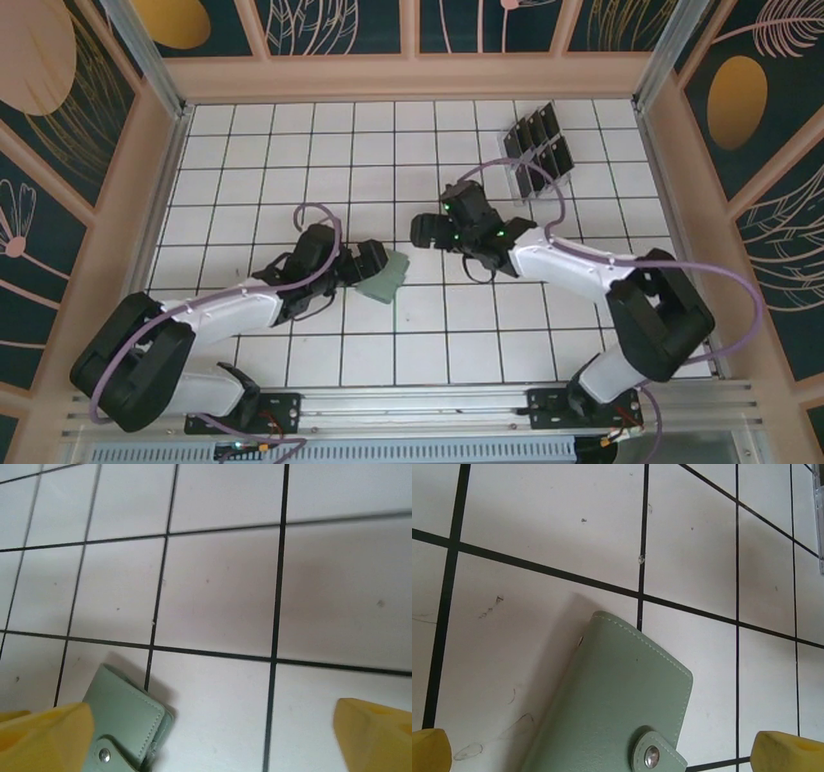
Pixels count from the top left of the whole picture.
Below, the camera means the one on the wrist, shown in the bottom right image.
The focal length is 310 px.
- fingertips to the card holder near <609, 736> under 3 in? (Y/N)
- Y
